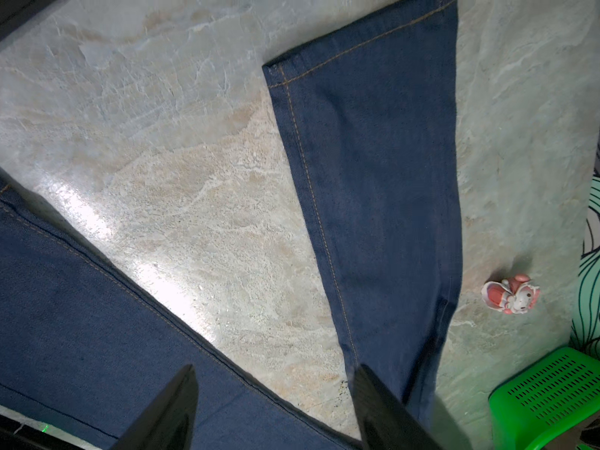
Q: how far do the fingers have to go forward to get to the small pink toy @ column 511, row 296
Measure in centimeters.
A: The small pink toy @ column 511, row 296 is 19.9cm ahead.
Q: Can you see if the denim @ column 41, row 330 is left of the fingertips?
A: yep
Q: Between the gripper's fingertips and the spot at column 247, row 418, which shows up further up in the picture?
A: In the picture, the gripper's fingertips appear further up.
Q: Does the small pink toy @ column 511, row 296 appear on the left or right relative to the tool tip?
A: right
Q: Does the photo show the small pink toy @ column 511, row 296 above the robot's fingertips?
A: Yep.
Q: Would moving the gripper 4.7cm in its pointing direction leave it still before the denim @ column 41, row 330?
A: yep
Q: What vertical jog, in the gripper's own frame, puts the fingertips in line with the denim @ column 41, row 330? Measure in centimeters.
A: Go 8.5cm down.
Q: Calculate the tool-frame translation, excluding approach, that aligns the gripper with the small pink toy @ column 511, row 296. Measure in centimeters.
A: You'd move 31.9cm right and 13.4cm down.
